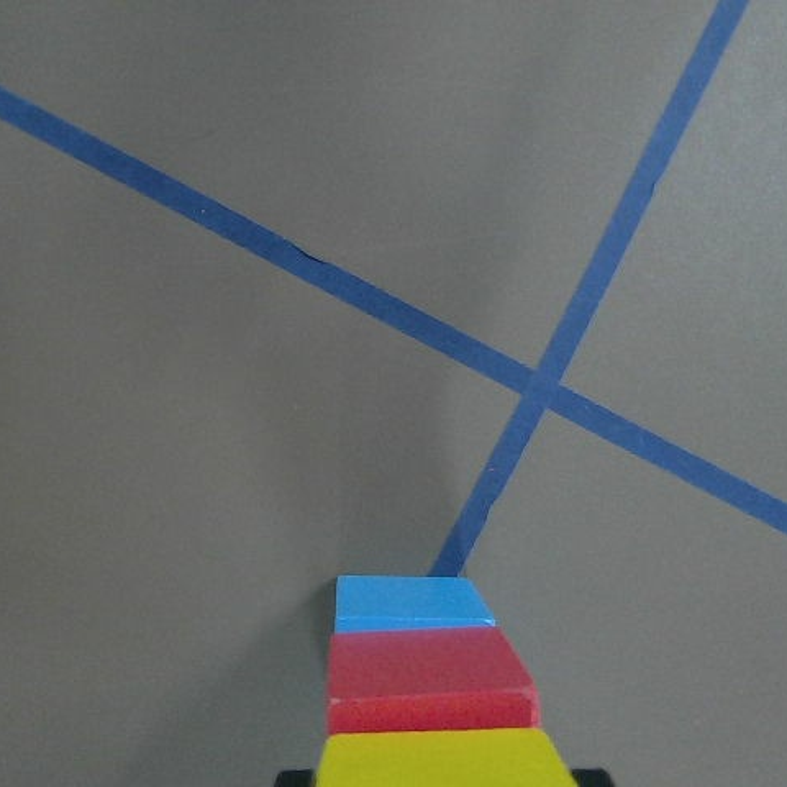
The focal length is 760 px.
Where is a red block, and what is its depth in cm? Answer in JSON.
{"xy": [423, 679], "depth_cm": 18.8}
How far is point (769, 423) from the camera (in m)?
0.281
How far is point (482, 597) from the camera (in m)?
0.279
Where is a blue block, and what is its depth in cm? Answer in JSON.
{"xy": [373, 602], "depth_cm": 24.6}
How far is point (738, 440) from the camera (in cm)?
28.1
